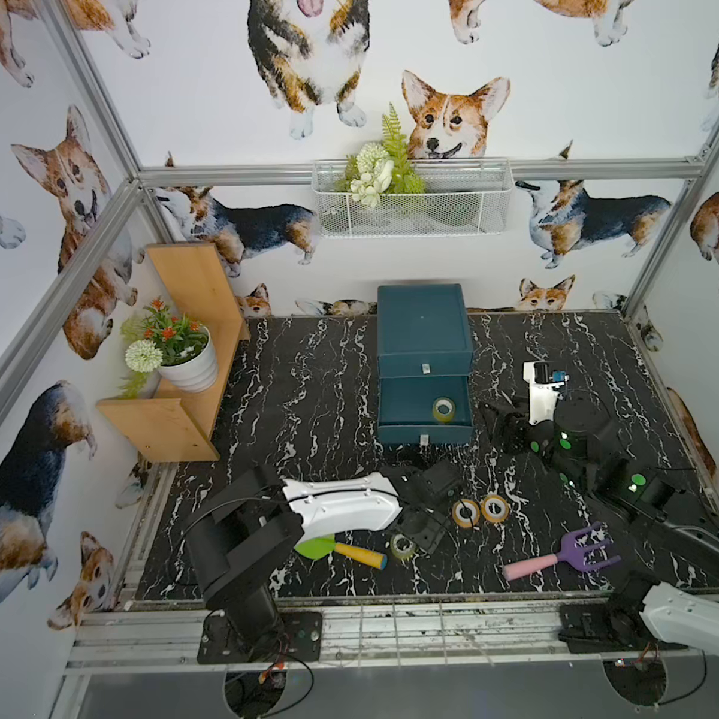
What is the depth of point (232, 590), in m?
0.450
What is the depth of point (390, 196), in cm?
85.4
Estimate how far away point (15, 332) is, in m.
0.645
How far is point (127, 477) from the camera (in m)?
0.916
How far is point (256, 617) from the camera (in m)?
0.603
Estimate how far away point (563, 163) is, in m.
0.960
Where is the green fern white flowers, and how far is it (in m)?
(376, 169), 0.807 m
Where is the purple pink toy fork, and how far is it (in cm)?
(574, 553), 83.9 cm
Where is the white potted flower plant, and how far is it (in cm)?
(158, 343), 88.6 cm
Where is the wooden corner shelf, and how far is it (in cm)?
(171, 425), 83.4 cm
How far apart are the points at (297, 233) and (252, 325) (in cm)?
30.7
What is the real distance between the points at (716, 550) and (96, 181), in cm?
110.8
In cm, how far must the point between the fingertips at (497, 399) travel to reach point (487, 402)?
4.5
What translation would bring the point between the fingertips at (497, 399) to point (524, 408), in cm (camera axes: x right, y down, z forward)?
2.0, 0.3, -9.4
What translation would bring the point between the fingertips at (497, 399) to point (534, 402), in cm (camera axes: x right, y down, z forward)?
3.3, -0.7, -10.0
